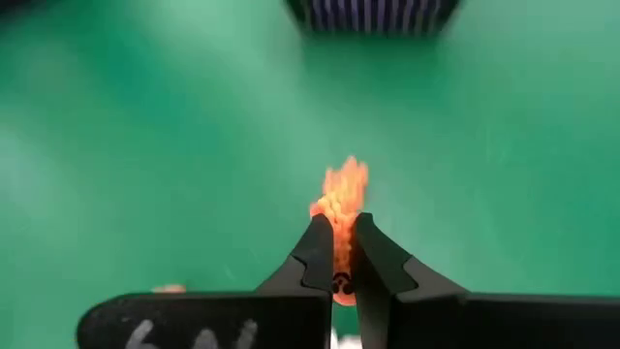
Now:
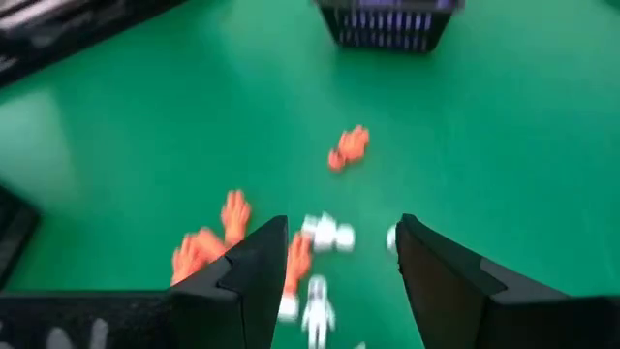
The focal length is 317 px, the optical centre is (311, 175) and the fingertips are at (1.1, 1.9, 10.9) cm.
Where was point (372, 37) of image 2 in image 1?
[354, 21]
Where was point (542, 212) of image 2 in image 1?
out of view
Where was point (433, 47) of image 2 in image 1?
[441, 27]
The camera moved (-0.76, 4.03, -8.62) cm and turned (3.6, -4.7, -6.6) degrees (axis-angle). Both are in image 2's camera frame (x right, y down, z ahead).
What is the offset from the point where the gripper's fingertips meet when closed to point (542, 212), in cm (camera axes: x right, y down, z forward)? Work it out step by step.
Match in image 1: out of view, so can't triangulate
Depth by eye ≈ 19.2 cm
Right of the camera ≈ 14.2 cm
Down from the camera ≈ 2.3 cm
Offset = (right, down, depth) − fingertips = (14.2, 2.3, 19.2) − (1.1, 1.9, 10.9) = (13.1, 0.4, 8.3) cm
Between the fingers? no
